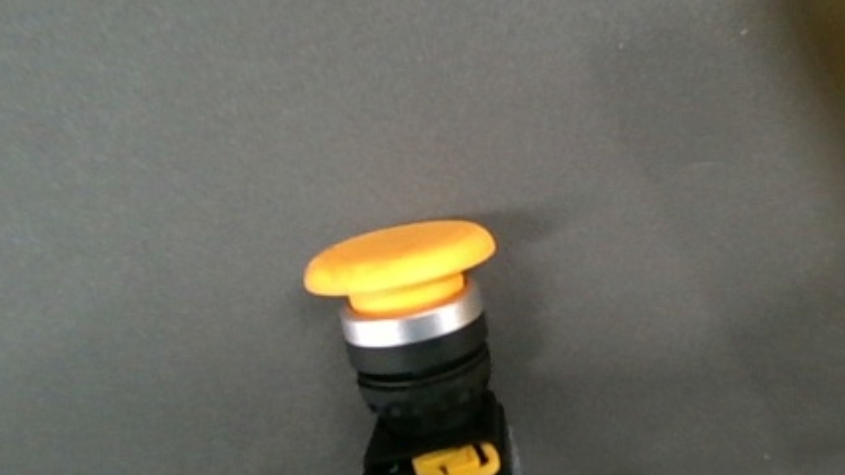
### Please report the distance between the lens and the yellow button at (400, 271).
14.6 cm

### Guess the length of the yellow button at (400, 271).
3.8 cm

